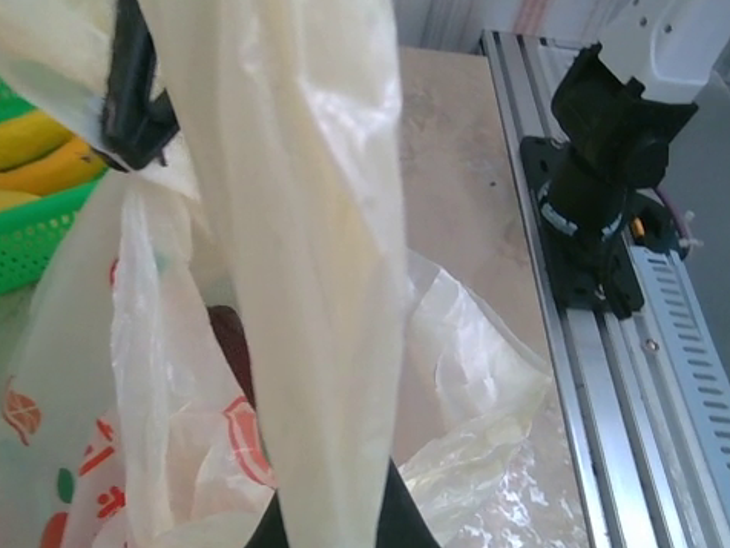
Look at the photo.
### What's the distance between the spot at (74,33) and the spot at (548,300) (mm)? A rough figure will do.
A straight line from the spot at (74,33) to the spot at (548,300) would be 416 millimetres long.

### How far into the scene is the spot at (74,33), counting from the camera (mm)? A rough figure will do.
The z-distance from the camera to the spot at (74,33) is 124 millimetres.

### How long would a straight line from the spot at (727,498) to the spot at (439,36) be (mm)? A rough figure will do.
The distance of the spot at (727,498) from the spot at (439,36) is about 568 millimetres.

### Which lies at the greater depth: the spot at (528,321) or the spot at (315,407)?
As for the spot at (528,321) and the spot at (315,407), the farther away is the spot at (528,321).

